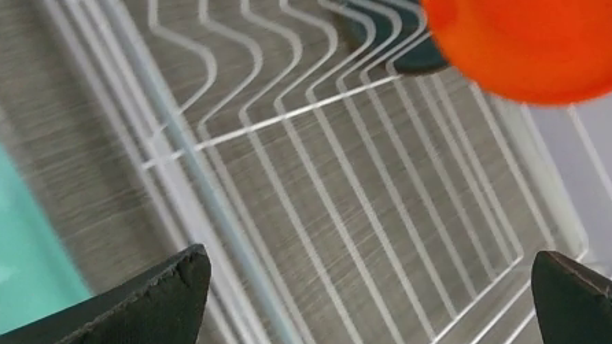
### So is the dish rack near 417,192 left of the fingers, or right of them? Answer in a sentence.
In this image, the dish rack near 417,192 sits on the gripper's right.

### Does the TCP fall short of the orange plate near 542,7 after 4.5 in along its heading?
Yes.

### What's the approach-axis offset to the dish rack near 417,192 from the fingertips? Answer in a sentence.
Measured along the approach axis, the fingertips are short of the dish rack near 417,192 by 21 cm.

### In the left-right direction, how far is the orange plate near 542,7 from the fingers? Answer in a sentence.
For the fingers to line up with the orange plate near 542,7, the hand should shift 9 cm to the right.

